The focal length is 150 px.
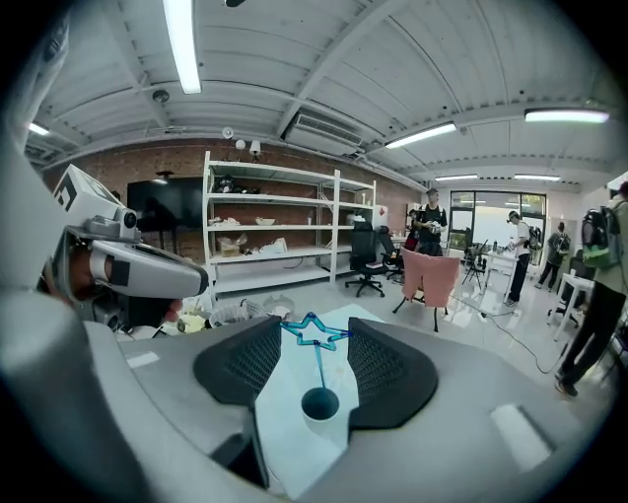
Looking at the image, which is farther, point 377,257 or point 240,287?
point 377,257

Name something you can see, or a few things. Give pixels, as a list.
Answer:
- cup (319,403)
- teal star stick (319,366)

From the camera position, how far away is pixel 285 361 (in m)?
0.44

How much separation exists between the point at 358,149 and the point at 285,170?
1837 millimetres

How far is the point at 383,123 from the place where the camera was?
1991mm

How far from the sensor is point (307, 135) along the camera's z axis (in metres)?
2.15

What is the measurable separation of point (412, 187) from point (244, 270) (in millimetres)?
5931

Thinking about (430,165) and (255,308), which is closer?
(255,308)

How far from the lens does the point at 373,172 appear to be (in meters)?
3.66

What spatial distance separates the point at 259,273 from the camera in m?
2.60

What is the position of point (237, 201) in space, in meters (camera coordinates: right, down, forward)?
(-1.295, -0.834, 2.267)

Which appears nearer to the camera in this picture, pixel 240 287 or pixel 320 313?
pixel 320 313

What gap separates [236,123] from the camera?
2053 millimetres

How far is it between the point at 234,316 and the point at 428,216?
3134 mm

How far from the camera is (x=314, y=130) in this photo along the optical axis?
6.606 feet

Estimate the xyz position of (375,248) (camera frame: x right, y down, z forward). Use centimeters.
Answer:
(108.5, -5.8, 252.9)

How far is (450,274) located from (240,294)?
8.836 feet

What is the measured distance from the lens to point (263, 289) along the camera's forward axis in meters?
2.33
